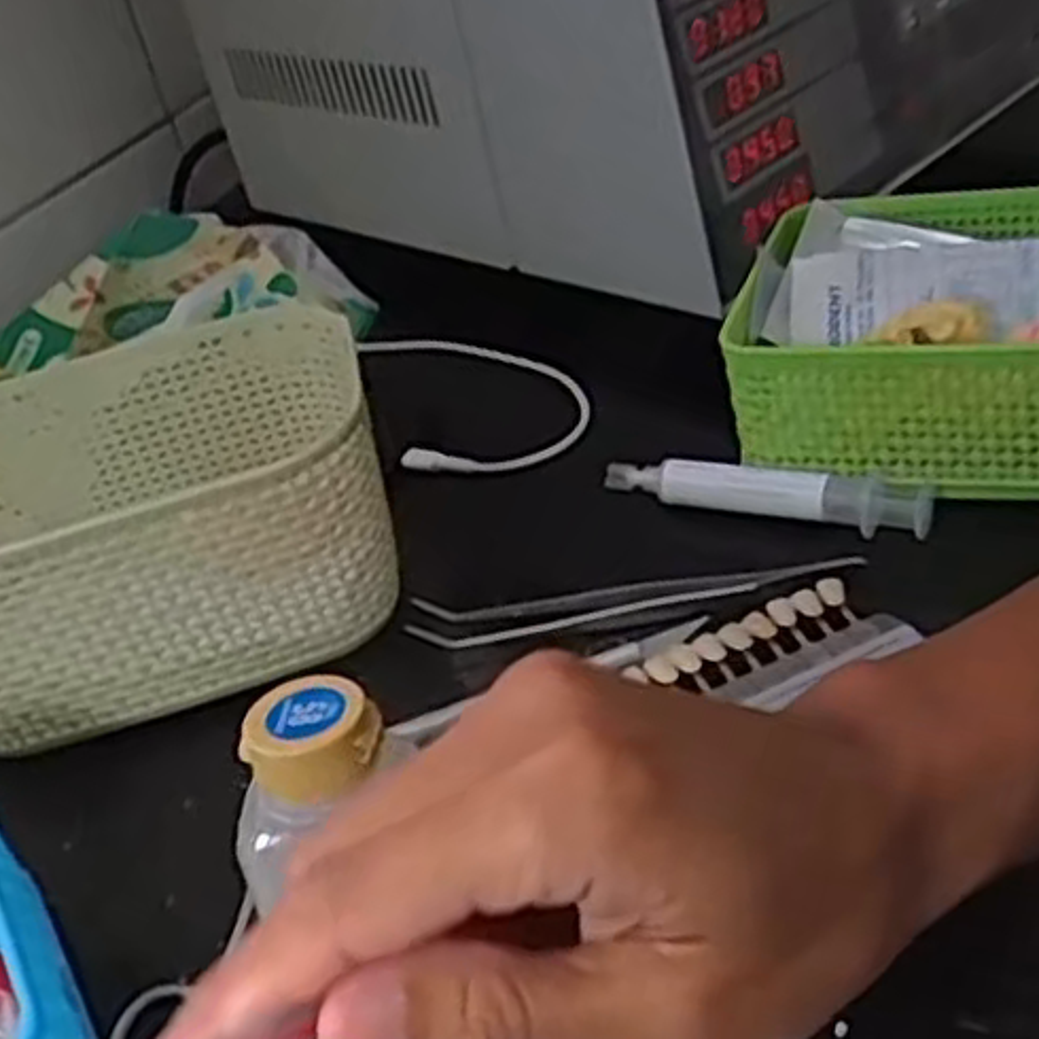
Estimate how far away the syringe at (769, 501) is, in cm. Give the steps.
Edge pixels: (609, 467), (930, 518)
True size ~ 12.3 cm
Apparent size = sqrt((930 - 609)**2 + (518 - 467)**2) = 325 px
Focal length ~ 1290 px
Distance from the camera = focal length * true size / apparent size = 1290 * 12.3 / 325 = 48.8 cm
